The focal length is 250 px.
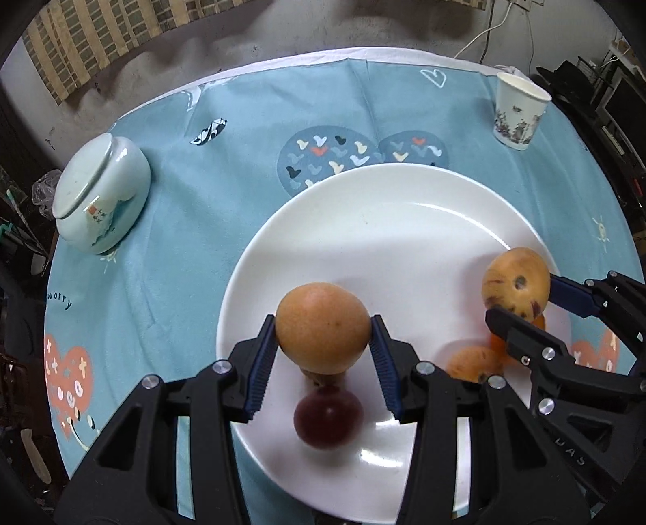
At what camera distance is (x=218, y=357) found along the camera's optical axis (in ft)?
0.429

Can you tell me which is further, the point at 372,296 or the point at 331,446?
the point at 372,296

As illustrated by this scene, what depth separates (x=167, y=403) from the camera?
0.062 metres

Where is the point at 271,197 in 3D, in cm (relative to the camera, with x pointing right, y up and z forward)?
(-4.4, 5.5, 20.4)

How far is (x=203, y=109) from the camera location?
10.35 inches

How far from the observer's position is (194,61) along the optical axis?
54.8 cm

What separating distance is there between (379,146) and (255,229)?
14.1cm

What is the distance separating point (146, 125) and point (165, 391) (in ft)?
1.322

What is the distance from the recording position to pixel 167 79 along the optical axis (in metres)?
0.574

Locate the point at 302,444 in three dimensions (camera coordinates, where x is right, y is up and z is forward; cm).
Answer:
(-1.3, -11.6, 12.7)

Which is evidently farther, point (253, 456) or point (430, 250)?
point (430, 250)

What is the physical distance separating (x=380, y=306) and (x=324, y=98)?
0.241 metres

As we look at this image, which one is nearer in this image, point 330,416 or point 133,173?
point 330,416

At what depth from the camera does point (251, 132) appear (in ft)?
0.770

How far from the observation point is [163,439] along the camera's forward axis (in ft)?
0.157

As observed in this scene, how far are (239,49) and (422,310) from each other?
0.902 m

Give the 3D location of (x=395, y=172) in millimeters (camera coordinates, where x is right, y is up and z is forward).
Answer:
(55, 68, 175)

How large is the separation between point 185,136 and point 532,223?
40.1cm

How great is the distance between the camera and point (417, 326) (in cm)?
15.6

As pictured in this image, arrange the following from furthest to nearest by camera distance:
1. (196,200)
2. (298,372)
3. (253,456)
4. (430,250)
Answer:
(196,200) → (430,250) → (298,372) → (253,456)

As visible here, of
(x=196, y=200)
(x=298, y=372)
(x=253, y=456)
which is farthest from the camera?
(x=196, y=200)

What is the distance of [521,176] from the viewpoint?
197 mm
